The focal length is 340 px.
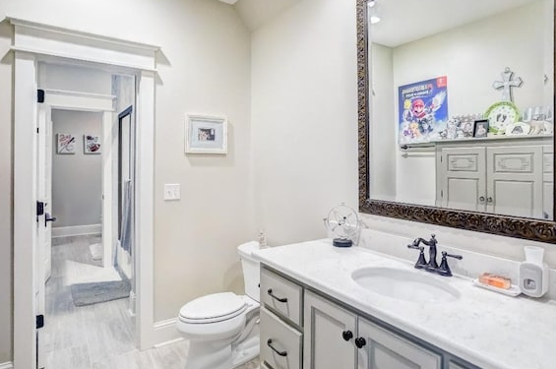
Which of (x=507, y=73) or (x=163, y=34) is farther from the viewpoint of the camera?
(x=163, y=34)

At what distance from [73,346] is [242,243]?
1.42 m

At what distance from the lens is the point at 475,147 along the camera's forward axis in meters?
1.38

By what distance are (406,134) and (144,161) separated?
1.78 meters

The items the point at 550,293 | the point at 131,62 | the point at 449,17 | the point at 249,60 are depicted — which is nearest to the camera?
the point at 550,293

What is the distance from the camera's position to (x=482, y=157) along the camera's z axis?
136 centimetres

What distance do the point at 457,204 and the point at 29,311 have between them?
8.01 feet

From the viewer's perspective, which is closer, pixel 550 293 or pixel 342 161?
pixel 550 293

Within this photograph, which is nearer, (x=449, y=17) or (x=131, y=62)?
(x=449, y=17)

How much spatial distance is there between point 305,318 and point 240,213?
5.27 ft

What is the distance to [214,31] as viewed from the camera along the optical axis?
107 inches

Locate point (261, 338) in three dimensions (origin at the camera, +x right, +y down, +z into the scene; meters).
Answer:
(-0.08, 0.78, 1.73)

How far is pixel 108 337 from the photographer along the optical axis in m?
2.66

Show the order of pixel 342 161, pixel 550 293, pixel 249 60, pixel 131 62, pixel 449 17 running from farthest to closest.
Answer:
pixel 249 60 → pixel 131 62 → pixel 342 161 → pixel 449 17 → pixel 550 293

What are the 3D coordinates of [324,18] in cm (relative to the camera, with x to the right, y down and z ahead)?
(29, -104, 211)

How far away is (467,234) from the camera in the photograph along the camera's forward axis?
1.39 meters

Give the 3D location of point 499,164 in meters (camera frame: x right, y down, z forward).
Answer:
(0.86, -0.08, 1.30)

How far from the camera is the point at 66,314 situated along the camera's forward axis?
306 centimetres

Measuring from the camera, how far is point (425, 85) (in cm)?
157

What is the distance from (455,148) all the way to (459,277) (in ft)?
1.78

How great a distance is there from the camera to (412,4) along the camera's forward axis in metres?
1.60

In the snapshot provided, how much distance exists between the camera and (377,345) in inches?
42.9

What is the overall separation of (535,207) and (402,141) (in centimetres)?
65
